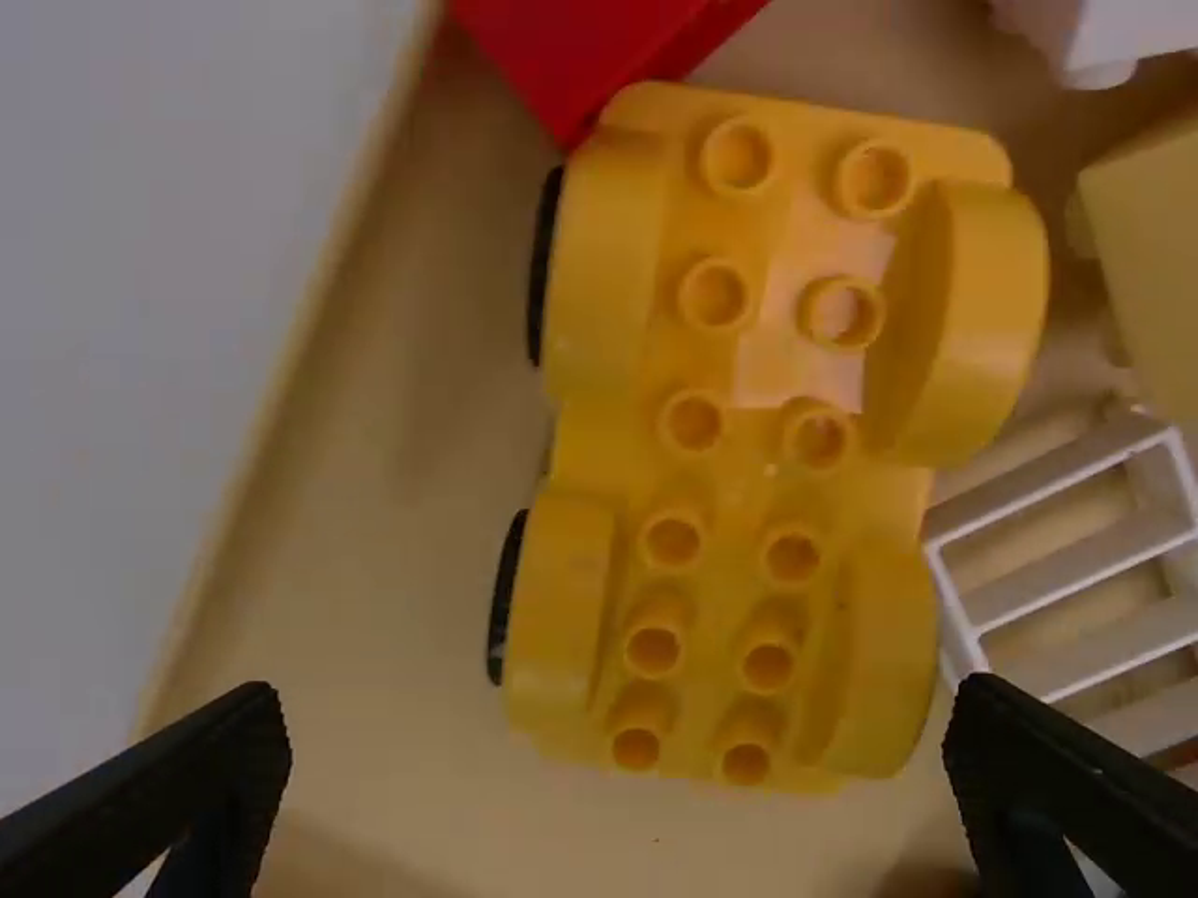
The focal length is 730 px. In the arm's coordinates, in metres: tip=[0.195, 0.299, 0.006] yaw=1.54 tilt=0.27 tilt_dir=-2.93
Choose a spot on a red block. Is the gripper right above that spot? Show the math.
Red block: at (599, 40)
Spot straight below the gripper: (618, 721)
Error right in the image ~ -0.001 m
Error up in the image ~ 0.081 m
Image right, in the arm's axes = (cos(yaw), sin(yaw)) = (cos(1.54), sin(1.54)) = (0.031, 1.000)
Image up, in the arm's axes = (-sin(yaw), cos(yaw)) = (-1.000, 0.031)
Move = error right * image right + error up * image up = -0.001 * (0.031, 1.000) + 0.081 * (-1.000, 0.031) = (-0.081, 0.002) m
Goal = tip + move = (0.195, 0.299) + (-0.081, 0.002) = (0.114, 0.301) m
Distance to move = sqrt((-0.081)**2 + 0.002**2) = 0.081 m
Lined up (within 0.02 m)? 0.081 >= 0.02, so no
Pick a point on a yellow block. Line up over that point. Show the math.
Yellow block: at (1150, 260)
Spot straight below the gripper: (618, 721)
Error right in the image ~ 0.064 m
Error up in the image ~ 0.058 m
Image right, in the arm's axes = (cos(yaw), sin(yaw)) = (cos(1.54), sin(1.54)) = (0.031, 1.000)
Image up, in the arm's axes = (-sin(yaw), cos(yaw)) = (-1.000, 0.031)
Move = error right * image right + error up * image up = 0.064 * (0.031, 1.000) + 0.058 * (-1.000, 0.031) = (-0.056, 0.066) m
Goal = tip + move = (0.195, 0.299) + (-0.056, 0.066) = (0.139, 0.365) m
Distance to move = sqrt((-0.056)**2 + 0.066**2) = 0.087 m
Lined up to begin with (within 0.02 m)? 0.087 >= 0.02, so no
